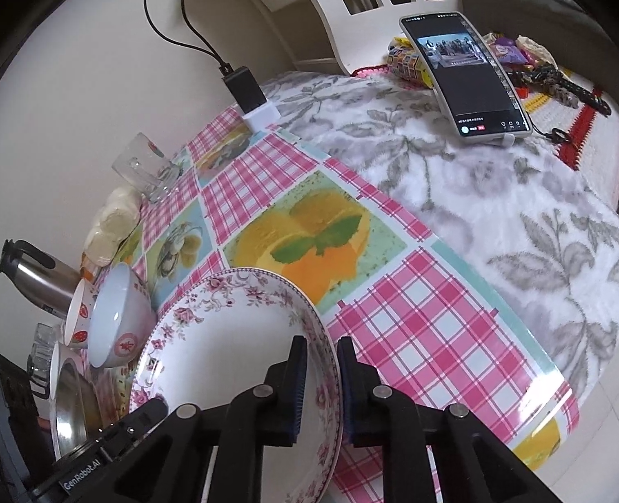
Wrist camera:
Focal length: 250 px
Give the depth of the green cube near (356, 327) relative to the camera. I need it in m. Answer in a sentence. There isn't a green cube in this view.
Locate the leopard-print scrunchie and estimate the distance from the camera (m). I can't tell, because I don't see any leopard-print scrunchie.
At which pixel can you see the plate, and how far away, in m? (232, 337), 0.162 meters
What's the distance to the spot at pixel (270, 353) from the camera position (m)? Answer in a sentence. The camera sees the spot at pixel (270, 353) at a depth of 0.143 meters.
